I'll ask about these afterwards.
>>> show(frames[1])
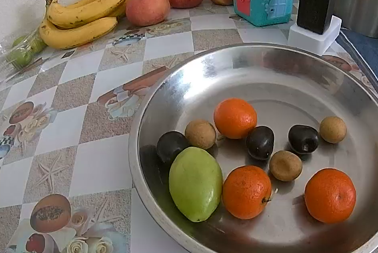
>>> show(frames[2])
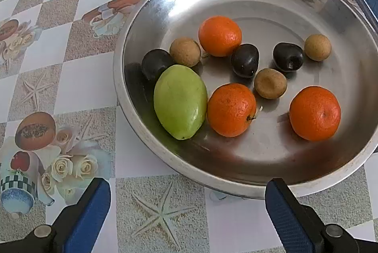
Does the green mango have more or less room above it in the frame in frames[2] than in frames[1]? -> less
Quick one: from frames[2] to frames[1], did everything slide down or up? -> down
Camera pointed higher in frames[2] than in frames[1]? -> no
